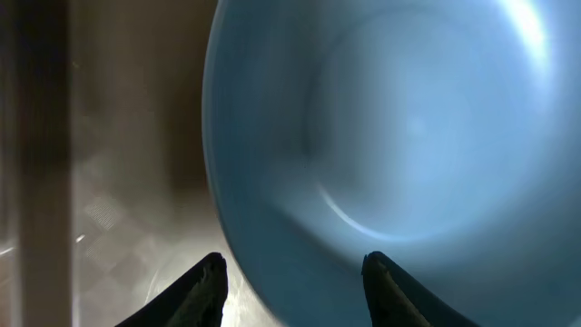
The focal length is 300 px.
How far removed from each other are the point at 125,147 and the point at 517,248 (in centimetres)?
18.5

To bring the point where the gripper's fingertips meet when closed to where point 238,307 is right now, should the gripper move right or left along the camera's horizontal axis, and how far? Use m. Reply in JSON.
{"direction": "left", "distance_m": 0.024}

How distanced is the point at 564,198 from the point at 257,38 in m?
0.17

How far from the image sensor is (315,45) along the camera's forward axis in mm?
125

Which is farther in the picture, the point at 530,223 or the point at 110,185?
the point at 530,223

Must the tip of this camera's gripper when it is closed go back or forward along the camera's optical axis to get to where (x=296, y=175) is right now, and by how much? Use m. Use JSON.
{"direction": "forward", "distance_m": 0.033}

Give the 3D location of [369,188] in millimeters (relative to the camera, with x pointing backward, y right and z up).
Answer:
(-142, 37, -12)

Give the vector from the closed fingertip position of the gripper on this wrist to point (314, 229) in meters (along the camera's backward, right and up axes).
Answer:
(-0.035, 0.011, 0.005)

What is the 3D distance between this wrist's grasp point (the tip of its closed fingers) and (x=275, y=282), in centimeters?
1.4

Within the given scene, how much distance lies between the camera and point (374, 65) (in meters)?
0.13

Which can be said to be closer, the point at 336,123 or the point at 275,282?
the point at 275,282

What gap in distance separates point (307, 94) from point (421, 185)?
7.3 centimetres

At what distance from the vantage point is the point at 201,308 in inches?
2.86

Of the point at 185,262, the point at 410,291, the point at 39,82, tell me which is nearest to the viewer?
the point at 410,291

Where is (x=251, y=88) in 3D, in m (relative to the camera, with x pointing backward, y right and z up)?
(-0.111, -0.016, 0.028)

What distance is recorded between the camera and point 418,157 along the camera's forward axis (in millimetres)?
144

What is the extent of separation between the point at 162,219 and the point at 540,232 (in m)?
0.18

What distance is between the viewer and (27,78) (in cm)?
10.1

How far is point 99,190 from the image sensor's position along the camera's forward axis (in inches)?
4.53

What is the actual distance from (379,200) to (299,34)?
84 millimetres

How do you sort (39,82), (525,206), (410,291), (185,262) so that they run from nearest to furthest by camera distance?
(410,291) → (39,82) → (185,262) → (525,206)

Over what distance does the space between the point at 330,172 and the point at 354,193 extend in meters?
0.02

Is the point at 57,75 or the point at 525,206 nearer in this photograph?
the point at 57,75

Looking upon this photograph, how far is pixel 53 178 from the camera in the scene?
10.9 centimetres

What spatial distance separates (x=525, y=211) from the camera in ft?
0.48

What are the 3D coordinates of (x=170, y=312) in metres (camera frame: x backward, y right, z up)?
(-0.059, -0.025, -0.030)

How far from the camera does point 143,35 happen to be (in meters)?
0.12
